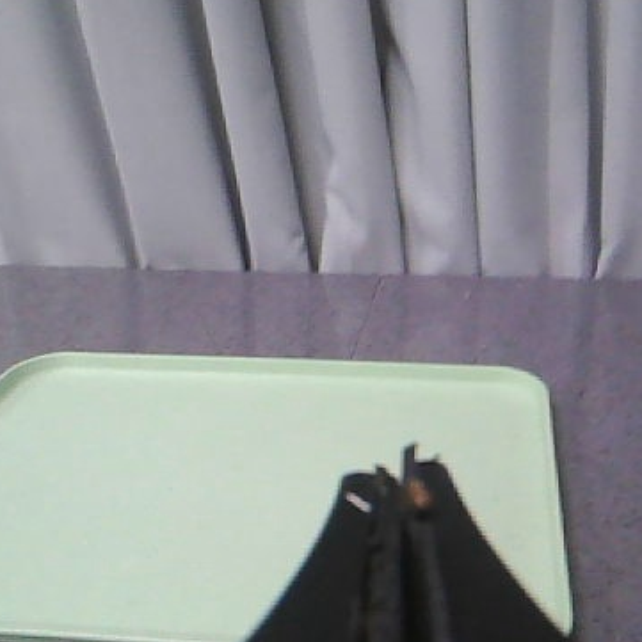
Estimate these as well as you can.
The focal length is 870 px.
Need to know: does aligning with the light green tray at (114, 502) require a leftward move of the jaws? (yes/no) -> Yes.
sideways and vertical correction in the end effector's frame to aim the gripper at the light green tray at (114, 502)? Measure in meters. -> left by 0.153 / down by 0.208
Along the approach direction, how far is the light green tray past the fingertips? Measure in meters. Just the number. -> 0.319
